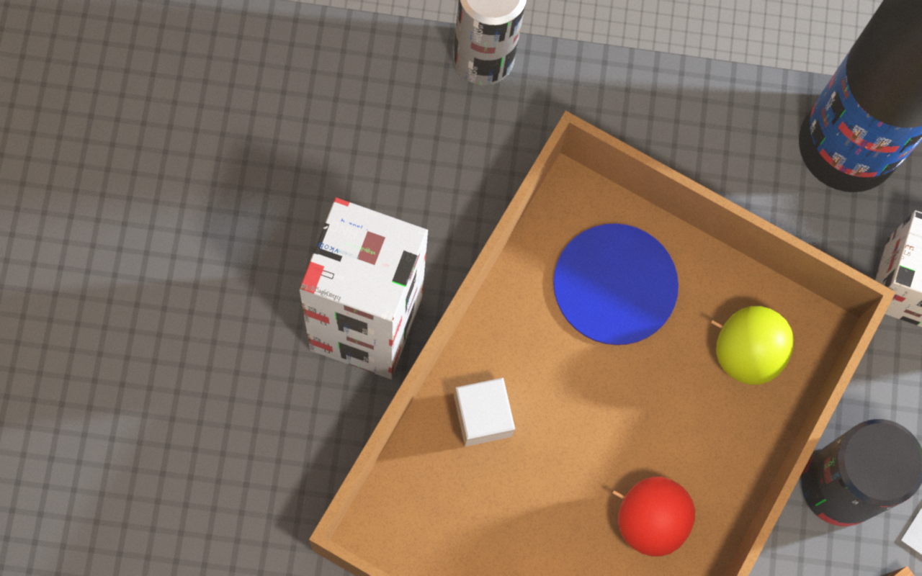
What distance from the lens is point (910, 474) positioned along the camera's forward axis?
4.159 feet

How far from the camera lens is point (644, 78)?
1.473 meters

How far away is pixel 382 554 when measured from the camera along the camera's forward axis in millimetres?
1353

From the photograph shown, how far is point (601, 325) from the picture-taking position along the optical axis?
1.406 meters

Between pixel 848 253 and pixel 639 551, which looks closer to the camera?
pixel 639 551

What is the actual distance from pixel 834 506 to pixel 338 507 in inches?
15.09

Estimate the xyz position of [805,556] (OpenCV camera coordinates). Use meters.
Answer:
(0.277, 0.215, 1.371)

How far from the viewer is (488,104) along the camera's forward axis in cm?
146.1

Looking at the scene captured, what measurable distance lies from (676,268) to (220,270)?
14.94 inches

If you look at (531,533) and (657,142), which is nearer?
(531,533)

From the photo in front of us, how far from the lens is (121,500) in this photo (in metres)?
1.358

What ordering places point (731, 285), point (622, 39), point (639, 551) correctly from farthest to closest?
point (622, 39) → point (731, 285) → point (639, 551)

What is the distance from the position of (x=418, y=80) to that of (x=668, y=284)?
0.907ft

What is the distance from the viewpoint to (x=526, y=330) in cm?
140.7

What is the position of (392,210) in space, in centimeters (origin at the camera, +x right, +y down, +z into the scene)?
(-5.7, -6.5, 143.2)

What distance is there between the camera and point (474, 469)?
1374mm

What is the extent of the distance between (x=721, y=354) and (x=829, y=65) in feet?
3.490

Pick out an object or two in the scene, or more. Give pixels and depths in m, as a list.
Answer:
- coaster (616, 284): 1.416 m
- block (484, 412): 1.349 m
